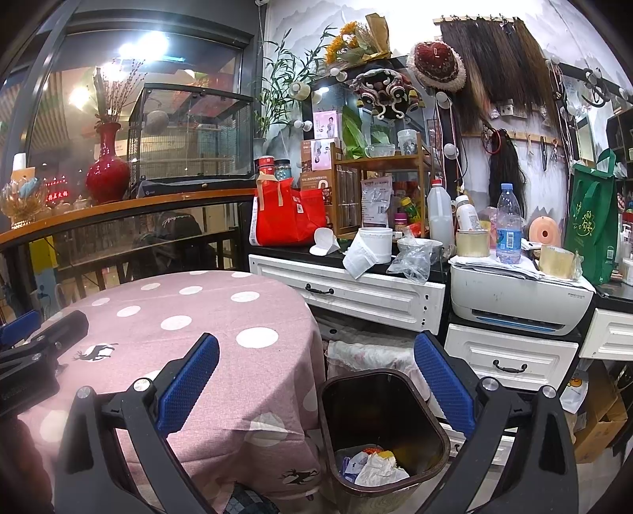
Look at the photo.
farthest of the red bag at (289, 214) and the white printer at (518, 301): The red bag
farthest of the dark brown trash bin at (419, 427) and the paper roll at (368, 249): The paper roll
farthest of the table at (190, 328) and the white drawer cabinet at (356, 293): The white drawer cabinet
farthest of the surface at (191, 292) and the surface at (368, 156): The surface at (368, 156)
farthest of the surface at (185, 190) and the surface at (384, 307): The surface at (185, 190)
